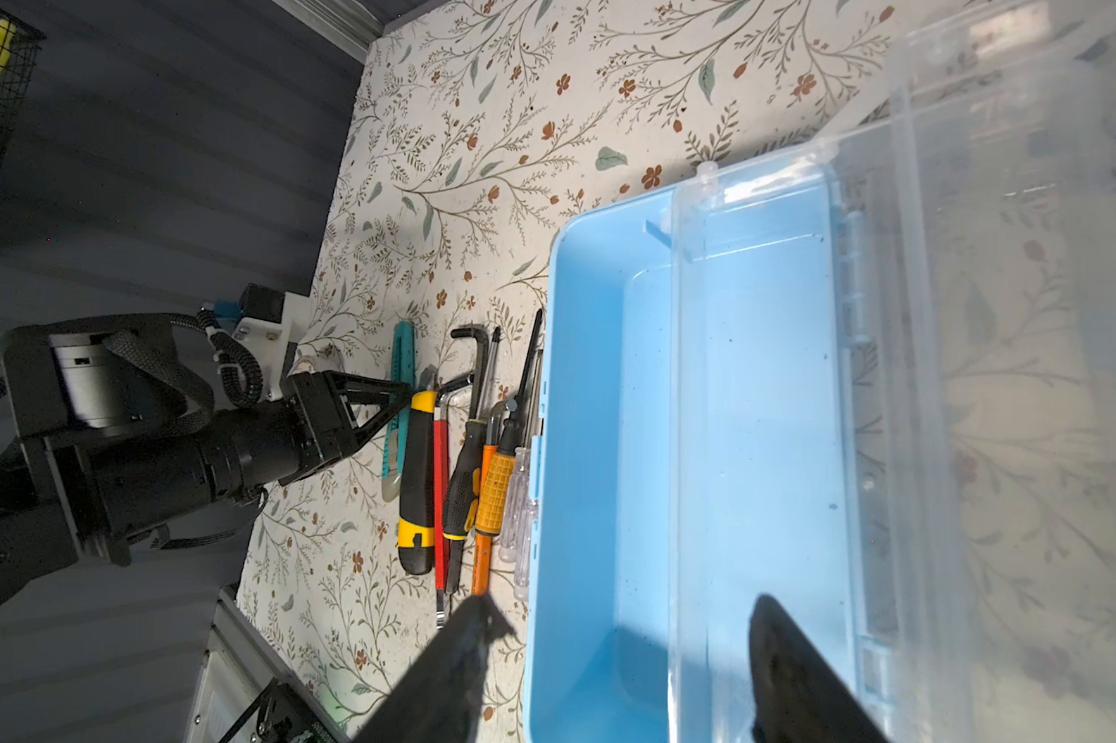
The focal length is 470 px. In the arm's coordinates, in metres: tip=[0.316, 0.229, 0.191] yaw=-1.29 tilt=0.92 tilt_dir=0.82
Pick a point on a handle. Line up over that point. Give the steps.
Handle: pixel (416, 478)
Spot straight below the gripper: (813, 547)
Error right in the image ~ -0.313 m
Error up in the image ~ 0.040 m
Image right, in the arm's axes = (cos(yaw), sin(yaw)) = (cos(-1.29), sin(-1.29)) = (0.277, -0.961)
Image up, in the arm's axes = (-sin(yaw), cos(yaw)) = (0.961, 0.277)
Move = error right * image right + error up * image up = -0.313 * (0.277, -0.961) + 0.040 * (0.961, 0.277) = (-0.048, 0.312) m
New position = tip + move = (0.316, 0.229) + (-0.048, 0.312) = (0.268, 0.541) m
Length of the move = sqrt((-0.048)**2 + 0.312**2) = 0.316 m
Lined up to begin with (within 0.02 m)? 0.316 >= 0.02, so no
